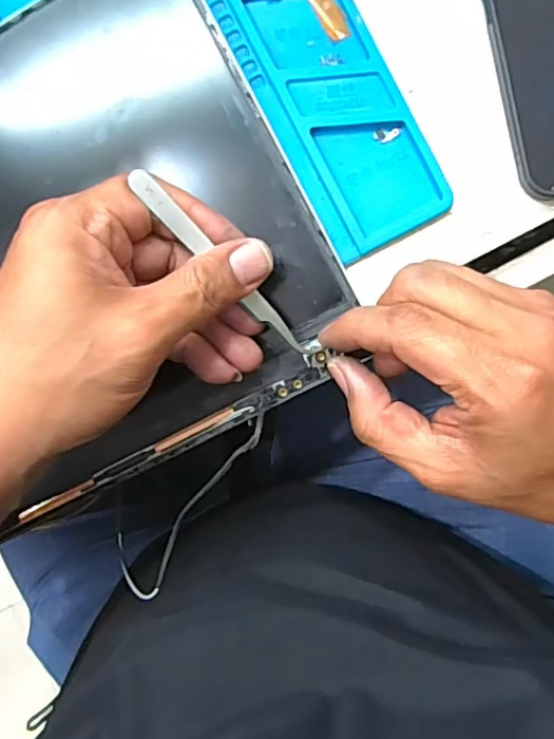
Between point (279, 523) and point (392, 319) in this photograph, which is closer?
point (392, 319)

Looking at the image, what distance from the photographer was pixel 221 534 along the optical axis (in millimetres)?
346

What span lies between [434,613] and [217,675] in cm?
9.9

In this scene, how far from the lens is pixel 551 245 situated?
29.2 centimetres

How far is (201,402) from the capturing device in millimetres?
293

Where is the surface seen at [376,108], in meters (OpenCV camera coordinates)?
(0.046, -0.123, 0.273)

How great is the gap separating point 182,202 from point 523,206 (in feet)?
0.521

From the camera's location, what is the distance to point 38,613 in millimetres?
551

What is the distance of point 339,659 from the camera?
0.837ft

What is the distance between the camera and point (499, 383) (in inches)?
8.38

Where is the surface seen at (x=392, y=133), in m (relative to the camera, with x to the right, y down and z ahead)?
(0.054, -0.112, 0.275)

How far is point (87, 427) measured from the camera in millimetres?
221

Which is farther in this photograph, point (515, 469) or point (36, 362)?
point (515, 469)

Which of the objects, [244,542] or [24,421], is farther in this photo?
[244,542]

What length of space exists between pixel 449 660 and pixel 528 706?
0.032 metres

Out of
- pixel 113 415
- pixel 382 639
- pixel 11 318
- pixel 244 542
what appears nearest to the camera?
pixel 11 318

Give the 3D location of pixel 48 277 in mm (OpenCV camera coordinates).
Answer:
(-82, -33, 208)

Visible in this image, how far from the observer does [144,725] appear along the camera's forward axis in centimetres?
25.1

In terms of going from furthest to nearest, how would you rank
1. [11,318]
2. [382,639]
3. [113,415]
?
[382,639]
[113,415]
[11,318]

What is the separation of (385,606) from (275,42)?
10.50 inches

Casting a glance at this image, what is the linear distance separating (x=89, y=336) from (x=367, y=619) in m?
0.172

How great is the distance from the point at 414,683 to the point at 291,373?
138 mm

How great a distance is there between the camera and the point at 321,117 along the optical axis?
27.5 cm
